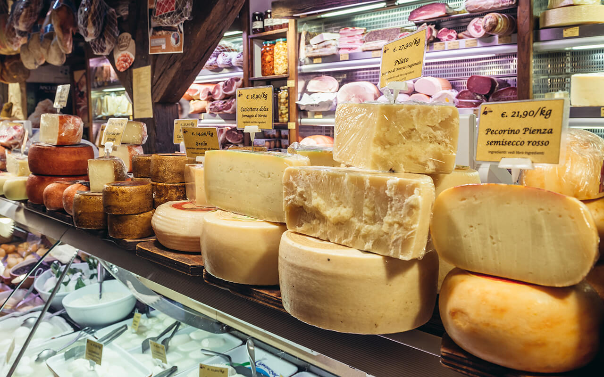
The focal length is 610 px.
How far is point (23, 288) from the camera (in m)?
1.68
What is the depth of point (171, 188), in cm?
120.0
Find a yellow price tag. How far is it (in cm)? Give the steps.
Pixel: (522, 129)
Endpoints: (478, 138), (567, 122)
Size in pixels = sqrt((567 - 478)^2 + (138 - 122)^2) = 90 px
Actual size: about 11.8 cm
Depth = focal length * actual size / size in pixels = 610 * 11.8 / 90 = 80.0 cm
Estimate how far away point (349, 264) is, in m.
0.82
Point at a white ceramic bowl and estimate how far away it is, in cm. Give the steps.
Pixel: (100, 309)
Endpoints: (65, 309), (136, 299)
Size in pixels = sqrt((136 - 65)^2 + (309 - 299)^2) = 72 px
Actual size: about 17.5 cm
Depth = focal length * actual size / size in pixels = 610 * 17.5 / 72 = 148.3 cm
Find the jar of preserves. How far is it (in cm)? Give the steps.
Pixel: (281, 56)
Endpoints: (280, 74), (281, 38)
Size in pixels = sqrt((281 - 280)^2 + (74 - 38)^2) = 36 px
Actual size: about 15.5 cm
Depth = focal length * actual size / size in pixels = 610 * 15.5 / 36 = 262.6 cm
